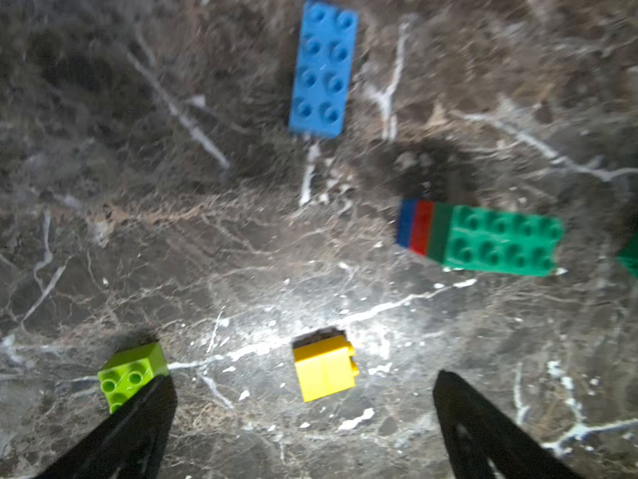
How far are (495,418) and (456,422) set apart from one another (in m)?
0.017

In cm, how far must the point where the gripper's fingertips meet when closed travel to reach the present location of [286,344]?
11.0

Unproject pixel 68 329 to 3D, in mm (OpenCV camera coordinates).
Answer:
(-168, 56, 169)

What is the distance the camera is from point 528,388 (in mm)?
253

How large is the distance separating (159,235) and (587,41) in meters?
0.332

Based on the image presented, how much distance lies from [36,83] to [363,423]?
31.4 centimetres

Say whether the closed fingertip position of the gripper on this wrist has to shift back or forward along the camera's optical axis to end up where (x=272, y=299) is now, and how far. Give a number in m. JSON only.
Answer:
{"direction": "forward", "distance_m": 0.097}

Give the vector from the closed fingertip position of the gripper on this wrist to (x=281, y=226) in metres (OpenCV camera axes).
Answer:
(-0.020, -0.057, 0.089)

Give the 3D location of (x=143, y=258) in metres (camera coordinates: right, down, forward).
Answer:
(-0.118, 0.012, 0.171)

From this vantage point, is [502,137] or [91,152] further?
[502,137]

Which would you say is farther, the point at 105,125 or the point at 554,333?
the point at 554,333

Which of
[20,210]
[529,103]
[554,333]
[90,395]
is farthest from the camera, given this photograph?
[554,333]

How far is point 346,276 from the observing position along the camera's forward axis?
0.661 ft

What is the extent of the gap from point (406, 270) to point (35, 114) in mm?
260

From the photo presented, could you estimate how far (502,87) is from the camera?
0.200 m

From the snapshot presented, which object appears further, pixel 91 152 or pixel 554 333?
pixel 554 333

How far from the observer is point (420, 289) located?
0.707 ft

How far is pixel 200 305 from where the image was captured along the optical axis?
0.184 metres

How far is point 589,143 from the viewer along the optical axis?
0.728 feet

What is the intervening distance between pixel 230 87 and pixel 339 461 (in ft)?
0.916

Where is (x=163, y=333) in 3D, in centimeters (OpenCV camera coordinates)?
(-10.9, 6.1, 18.2)

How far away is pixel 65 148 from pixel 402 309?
0.250 metres

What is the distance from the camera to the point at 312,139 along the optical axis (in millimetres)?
180

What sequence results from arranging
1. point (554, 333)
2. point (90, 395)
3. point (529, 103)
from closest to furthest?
point (90, 395), point (529, 103), point (554, 333)

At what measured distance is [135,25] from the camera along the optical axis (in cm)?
14.8

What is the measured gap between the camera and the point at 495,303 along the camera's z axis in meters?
0.231

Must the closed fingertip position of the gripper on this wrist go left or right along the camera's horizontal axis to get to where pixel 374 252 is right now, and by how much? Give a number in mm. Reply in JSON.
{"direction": "right", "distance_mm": 47}
